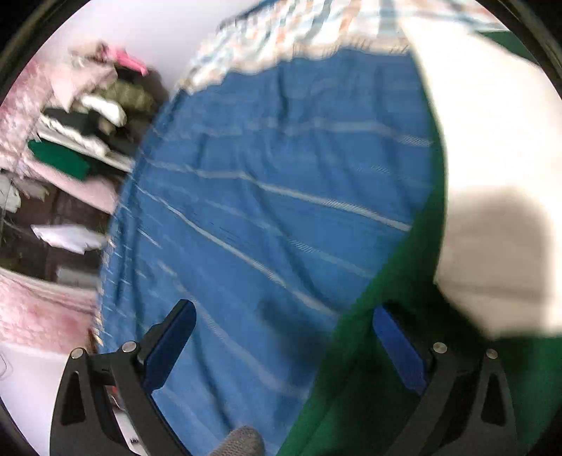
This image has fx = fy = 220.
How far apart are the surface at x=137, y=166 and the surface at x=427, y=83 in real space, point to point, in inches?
Somewhere around 21.3 inches.
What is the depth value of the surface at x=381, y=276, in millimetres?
Its depth is about 100 millimetres.
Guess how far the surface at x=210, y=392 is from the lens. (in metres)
Depth: 0.147 metres.
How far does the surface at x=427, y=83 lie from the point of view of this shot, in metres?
That's 0.105 metres.
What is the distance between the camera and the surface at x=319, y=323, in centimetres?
Around 11.7 centimetres.
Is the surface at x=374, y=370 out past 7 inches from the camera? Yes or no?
no
